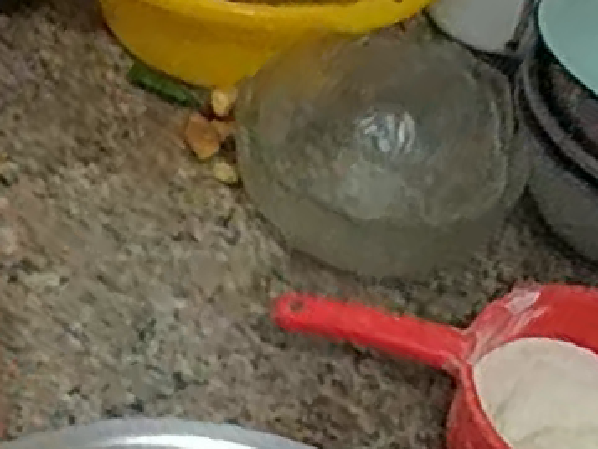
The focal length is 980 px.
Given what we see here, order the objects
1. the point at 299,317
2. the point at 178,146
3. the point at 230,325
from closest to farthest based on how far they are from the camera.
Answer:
1. the point at 299,317
2. the point at 230,325
3. the point at 178,146

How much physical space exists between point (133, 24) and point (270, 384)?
33.9 centimetres

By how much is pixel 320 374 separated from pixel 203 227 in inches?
5.72

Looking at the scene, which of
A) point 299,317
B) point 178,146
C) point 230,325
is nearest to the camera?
point 299,317

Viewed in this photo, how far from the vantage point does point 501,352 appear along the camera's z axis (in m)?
0.605

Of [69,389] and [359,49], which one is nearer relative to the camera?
[69,389]

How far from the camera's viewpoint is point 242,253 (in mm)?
684

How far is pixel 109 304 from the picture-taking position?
2.068 ft

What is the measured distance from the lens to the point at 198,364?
604mm

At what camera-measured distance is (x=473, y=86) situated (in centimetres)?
75.4

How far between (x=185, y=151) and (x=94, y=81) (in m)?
0.125

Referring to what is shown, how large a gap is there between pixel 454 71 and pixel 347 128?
0.290 feet

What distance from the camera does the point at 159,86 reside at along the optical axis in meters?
0.784

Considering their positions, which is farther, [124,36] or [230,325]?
[124,36]

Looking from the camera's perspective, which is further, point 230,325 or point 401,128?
point 401,128

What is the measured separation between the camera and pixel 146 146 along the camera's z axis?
0.743m

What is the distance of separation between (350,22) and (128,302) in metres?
0.274

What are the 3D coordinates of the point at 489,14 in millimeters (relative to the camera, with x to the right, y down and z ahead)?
(157, -175, 861)

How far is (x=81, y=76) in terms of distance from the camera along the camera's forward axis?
0.808 metres

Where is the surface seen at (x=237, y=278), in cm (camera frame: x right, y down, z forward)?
(-4.3, 3.7, 66.7)

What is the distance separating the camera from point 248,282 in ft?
2.186

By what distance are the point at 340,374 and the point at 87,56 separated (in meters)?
0.367

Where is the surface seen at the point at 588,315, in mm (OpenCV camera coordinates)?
(169, 55, 598)
